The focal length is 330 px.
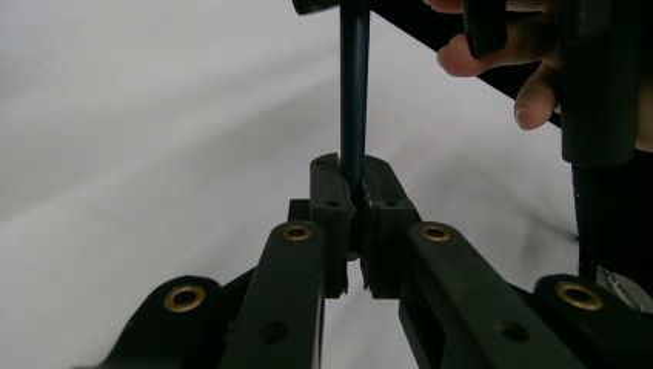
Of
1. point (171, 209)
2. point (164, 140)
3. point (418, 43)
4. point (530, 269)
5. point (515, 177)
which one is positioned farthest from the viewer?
point (418, 43)

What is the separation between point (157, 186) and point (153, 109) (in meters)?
0.058

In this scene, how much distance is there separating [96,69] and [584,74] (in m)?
0.247

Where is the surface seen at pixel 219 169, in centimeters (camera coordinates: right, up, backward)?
(-5.8, 0.8, -18.4)

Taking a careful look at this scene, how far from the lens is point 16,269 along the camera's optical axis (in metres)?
0.122

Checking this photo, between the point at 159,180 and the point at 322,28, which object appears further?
the point at 322,28

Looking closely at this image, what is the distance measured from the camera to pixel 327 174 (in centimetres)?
10.3

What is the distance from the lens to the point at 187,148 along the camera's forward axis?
7.33 inches

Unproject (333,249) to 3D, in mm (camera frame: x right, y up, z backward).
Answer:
(2, -17, -85)

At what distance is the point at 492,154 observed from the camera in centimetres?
30.2

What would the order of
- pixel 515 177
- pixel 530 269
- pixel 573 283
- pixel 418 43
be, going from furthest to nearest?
pixel 418 43
pixel 515 177
pixel 530 269
pixel 573 283

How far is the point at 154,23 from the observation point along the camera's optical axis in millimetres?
251

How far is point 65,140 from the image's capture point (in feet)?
0.534

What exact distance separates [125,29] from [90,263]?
0.593 ft

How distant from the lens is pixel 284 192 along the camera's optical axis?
0.624 ft

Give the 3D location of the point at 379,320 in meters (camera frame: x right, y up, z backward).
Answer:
(0.026, -0.066, -0.160)

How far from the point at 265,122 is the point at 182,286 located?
6.75 inches

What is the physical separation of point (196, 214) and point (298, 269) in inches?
4.47

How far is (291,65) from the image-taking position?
0.281 metres

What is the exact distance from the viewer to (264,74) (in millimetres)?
259

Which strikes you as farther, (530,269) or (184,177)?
(530,269)

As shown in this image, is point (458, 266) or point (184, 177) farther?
point (184, 177)

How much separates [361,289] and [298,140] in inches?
4.15
